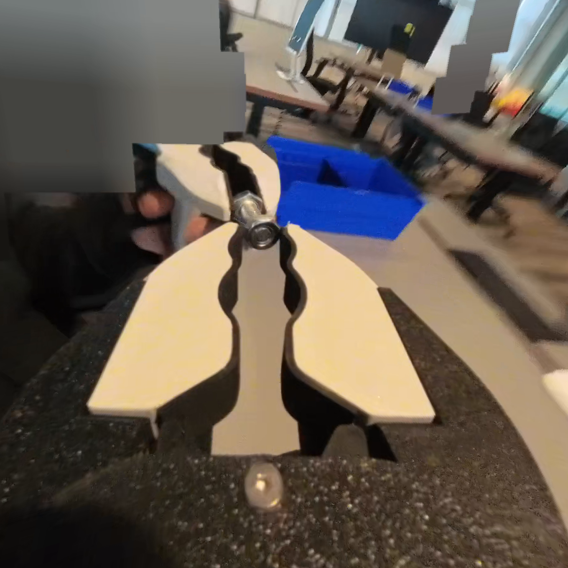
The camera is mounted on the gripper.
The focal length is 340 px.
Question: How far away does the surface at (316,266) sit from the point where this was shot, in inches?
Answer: 3.9

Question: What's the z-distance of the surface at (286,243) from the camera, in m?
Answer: 0.113

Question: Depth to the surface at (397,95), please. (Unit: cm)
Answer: 342.4

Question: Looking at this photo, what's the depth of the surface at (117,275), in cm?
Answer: 33.1

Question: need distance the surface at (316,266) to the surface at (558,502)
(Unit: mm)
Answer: 456

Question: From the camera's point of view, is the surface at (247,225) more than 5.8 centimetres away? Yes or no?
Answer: Yes.

